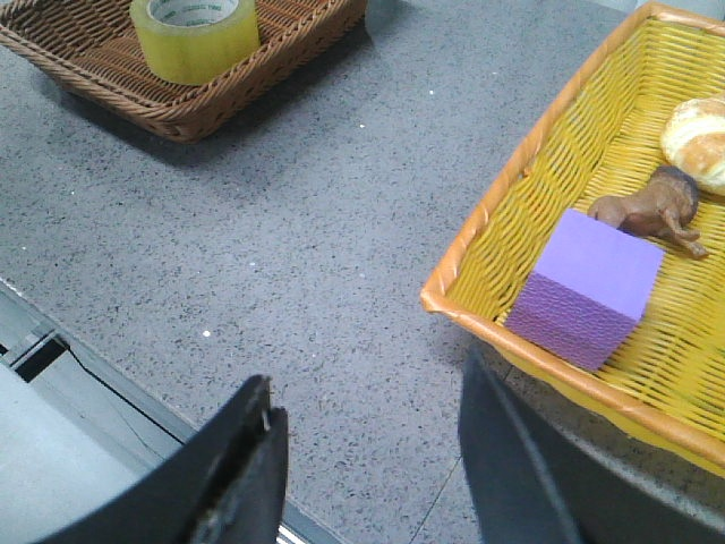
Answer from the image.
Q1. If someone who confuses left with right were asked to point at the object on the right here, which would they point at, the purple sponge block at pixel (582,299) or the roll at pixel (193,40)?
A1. The roll.

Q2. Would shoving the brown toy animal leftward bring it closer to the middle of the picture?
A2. Yes.

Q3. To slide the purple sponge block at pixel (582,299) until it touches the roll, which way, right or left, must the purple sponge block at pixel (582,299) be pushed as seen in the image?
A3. Left.

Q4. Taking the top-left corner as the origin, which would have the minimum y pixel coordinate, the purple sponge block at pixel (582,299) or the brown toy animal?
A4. The brown toy animal.

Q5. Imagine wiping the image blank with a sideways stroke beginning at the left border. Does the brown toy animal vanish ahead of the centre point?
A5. No.

